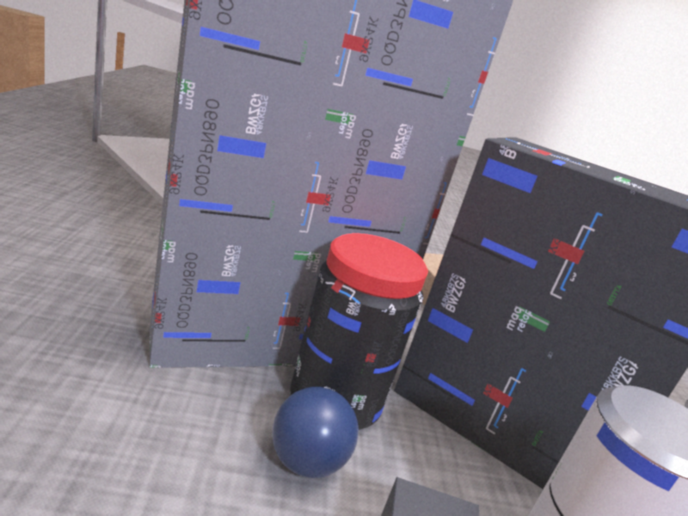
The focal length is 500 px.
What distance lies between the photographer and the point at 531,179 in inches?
12.03

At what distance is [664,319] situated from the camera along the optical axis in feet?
0.919

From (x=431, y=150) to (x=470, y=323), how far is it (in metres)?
0.123

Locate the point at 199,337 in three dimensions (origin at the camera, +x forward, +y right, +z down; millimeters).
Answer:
(356, -102, 56)

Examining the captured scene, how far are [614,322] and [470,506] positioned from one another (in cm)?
13.5

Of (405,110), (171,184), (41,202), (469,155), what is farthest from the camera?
(469,155)

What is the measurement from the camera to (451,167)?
0.357 metres

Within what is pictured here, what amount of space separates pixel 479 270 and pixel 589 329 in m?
0.075

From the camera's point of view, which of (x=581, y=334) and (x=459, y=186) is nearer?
(x=581, y=334)

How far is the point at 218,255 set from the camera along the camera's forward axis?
13.03 inches

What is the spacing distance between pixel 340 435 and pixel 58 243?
348 mm

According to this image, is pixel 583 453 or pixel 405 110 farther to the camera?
pixel 405 110

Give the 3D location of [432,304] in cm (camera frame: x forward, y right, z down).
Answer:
(36.3, 6.3, 3.3)

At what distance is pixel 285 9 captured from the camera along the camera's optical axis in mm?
275

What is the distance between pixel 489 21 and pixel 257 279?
22.5cm

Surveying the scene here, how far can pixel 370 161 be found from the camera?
334mm

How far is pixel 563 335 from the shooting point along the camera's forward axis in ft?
1.029

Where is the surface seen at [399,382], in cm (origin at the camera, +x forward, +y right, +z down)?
(39.4, 4.3, 9.7)

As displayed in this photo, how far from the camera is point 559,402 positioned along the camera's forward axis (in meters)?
0.324

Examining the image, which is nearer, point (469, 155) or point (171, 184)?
point (171, 184)

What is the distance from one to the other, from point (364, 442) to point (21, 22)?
89.59 inches

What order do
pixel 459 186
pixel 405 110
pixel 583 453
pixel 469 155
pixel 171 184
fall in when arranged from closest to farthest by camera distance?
pixel 583 453 < pixel 171 184 < pixel 405 110 < pixel 459 186 < pixel 469 155

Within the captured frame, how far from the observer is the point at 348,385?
0.323m
